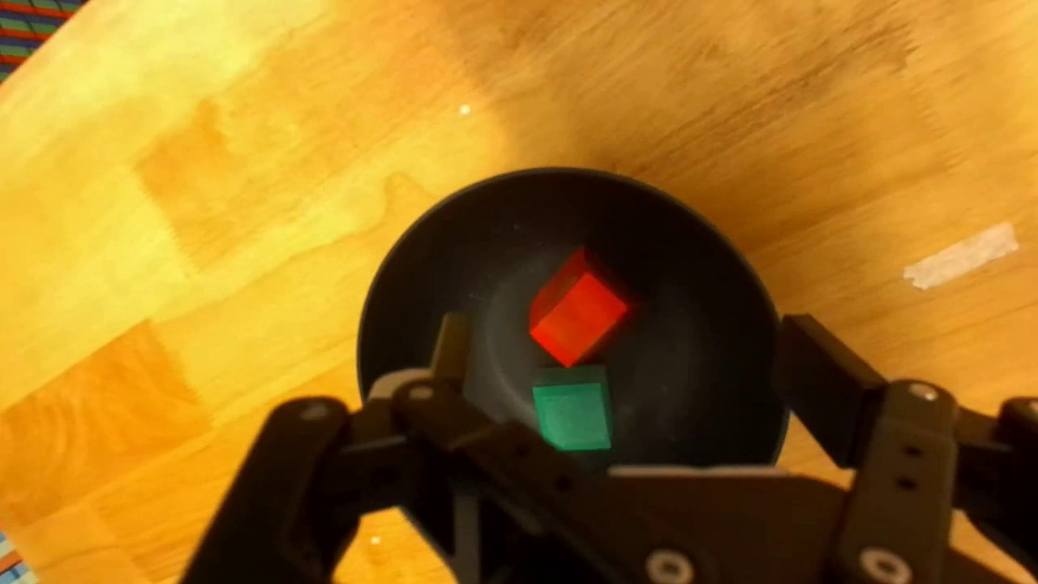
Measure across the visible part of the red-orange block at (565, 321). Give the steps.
Real span ≈ 3.9 cm
Edge pixels: (542, 347), (604, 280)
Span in the image = √((604 - 542)² + (347 - 280)²) = 91 px
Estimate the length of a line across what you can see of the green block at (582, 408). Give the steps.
Real span ≈ 3.4 cm
Edge pixels: (534, 411), (609, 407)
Span in the image = √((609 - 534)² + (411 - 407)²) = 75 px
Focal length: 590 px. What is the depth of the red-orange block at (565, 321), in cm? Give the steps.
Depth = focal length · real span / span in the image = 590 · 3.9 / 91 = 25.3 cm
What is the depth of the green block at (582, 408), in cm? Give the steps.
Depth = focal length · real span / span in the image = 590 · 3.4 / 75 = 26.7 cm
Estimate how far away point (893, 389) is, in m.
0.12
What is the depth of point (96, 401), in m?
0.37
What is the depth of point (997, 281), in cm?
23.8
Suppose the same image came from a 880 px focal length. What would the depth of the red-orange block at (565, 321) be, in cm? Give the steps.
Depth = focal length · real span / span in the image = 880 · 3.9 / 91 = 37.7 cm
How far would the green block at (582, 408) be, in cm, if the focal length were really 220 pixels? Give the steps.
Depth = focal length · real span / span in the image = 220 · 3.4 / 75 = 10.0 cm
